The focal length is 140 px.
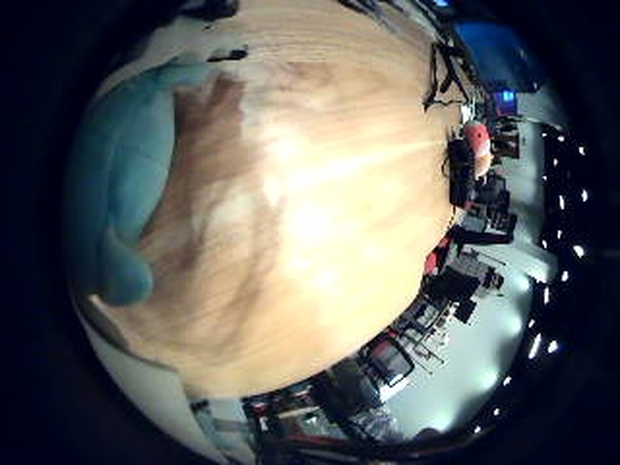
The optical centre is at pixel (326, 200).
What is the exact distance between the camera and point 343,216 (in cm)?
11.2

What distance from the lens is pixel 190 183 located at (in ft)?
0.20

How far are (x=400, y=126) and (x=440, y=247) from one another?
0.92 metres

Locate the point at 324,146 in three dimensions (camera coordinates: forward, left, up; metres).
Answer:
(0.091, -0.001, 0.044)

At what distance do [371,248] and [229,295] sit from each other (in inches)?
5.08

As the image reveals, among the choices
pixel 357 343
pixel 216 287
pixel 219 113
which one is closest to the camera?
pixel 219 113

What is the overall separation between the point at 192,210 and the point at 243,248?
0.127 ft

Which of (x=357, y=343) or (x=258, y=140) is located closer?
(x=258, y=140)

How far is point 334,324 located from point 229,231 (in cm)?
15.7

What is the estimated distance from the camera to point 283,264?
0.10 metres

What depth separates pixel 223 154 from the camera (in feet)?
0.22

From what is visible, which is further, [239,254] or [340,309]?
[340,309]

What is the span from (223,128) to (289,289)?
4.69 inches

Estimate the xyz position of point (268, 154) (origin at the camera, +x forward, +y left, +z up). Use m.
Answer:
(0.077, 0.031, 0.034)

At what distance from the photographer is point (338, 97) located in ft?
0.28

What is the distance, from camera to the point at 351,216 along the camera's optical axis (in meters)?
0.12

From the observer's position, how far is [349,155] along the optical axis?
101 millimetres

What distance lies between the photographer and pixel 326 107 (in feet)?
0.28

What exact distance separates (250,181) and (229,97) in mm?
51

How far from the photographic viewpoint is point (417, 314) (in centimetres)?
229.9

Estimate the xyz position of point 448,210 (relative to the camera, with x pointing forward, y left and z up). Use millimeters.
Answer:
(344, -377, 8)

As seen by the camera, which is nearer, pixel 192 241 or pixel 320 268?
pixel 192 241

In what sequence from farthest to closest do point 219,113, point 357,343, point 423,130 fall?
point 357,343 > point 423,130 > point 219,113
